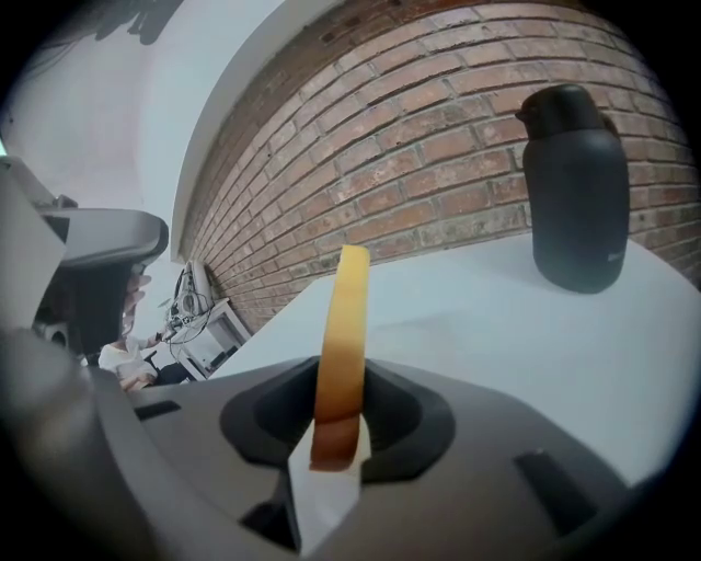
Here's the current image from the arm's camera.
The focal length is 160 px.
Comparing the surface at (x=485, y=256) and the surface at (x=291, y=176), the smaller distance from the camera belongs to the surface at (x=485, y=256).
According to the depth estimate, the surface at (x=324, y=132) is 32.3 centimetres from the camera.
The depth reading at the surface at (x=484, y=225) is 28.2 centimetres.
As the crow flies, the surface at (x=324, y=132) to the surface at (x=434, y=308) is 45.0 centimetres.
